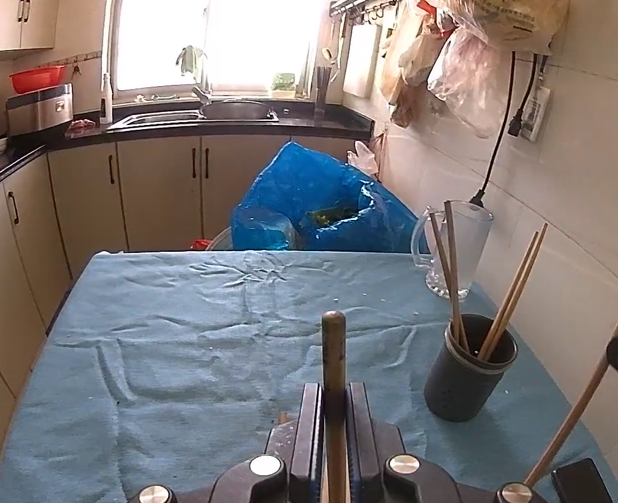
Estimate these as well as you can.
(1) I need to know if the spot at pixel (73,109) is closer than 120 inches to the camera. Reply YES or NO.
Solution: YES.
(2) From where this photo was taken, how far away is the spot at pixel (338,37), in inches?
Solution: 64.3 inches.
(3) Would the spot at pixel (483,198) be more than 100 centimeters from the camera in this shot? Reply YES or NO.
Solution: NO.
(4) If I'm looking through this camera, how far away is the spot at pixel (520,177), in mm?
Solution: 646 millimeters.
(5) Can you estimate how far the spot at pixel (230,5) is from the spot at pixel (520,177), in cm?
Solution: 179.1 centimeters.
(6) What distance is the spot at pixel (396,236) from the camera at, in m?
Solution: 0.810 meters.
